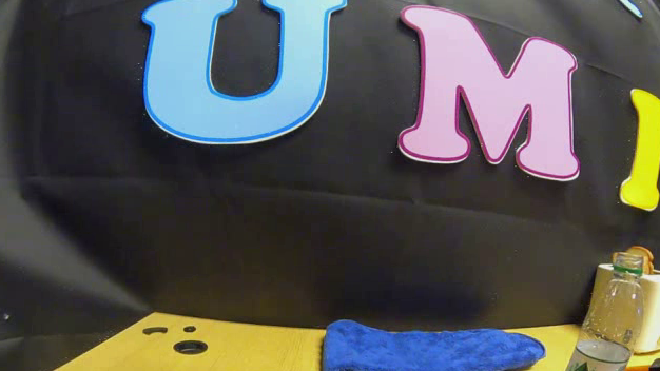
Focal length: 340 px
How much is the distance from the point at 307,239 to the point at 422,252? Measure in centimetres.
My estimate is 18.0 cm.

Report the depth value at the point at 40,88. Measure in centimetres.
It's 43.0 cm away.

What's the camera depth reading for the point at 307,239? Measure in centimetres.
49.4 cm or so.

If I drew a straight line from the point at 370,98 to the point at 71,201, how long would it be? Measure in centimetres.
Looks like 53.5 cm.

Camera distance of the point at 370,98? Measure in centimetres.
Maybe 48.1 cm.

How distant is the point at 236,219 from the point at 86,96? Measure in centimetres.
Just about 36.5 cm.

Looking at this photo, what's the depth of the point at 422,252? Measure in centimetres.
49.6 cm from the camera.

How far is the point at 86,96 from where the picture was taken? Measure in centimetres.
It's 44.4 cm away.

